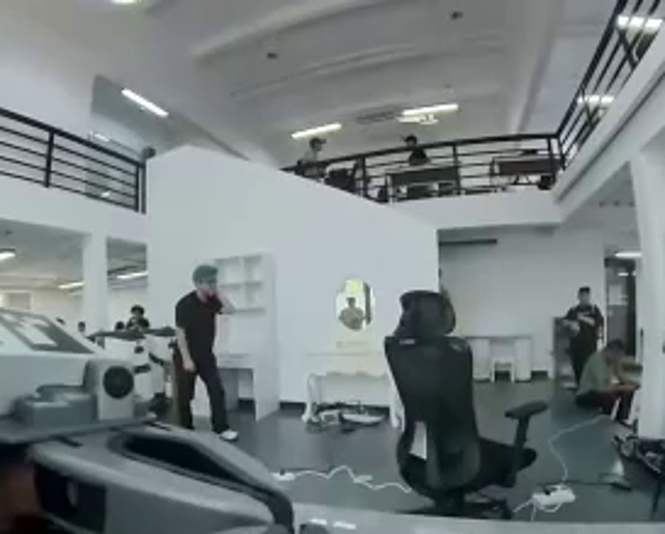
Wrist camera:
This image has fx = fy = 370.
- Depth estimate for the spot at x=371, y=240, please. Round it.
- The spot at x=371, y=240 sits about 411 cm away.
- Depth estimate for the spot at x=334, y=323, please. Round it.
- The spot at x=334, y=323 sits about 402 cm away.
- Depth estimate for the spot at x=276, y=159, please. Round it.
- The spot at x=276, y=159 sits about 715 cm away.
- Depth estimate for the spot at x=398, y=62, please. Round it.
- The spot at x=398, y=62 sits about 580 cm away.
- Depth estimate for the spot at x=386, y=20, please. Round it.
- The spot at x=386, y=20 sits about 510 cm away.
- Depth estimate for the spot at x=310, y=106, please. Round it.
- The spot at x=310, y=106 sits about 674 cm away.
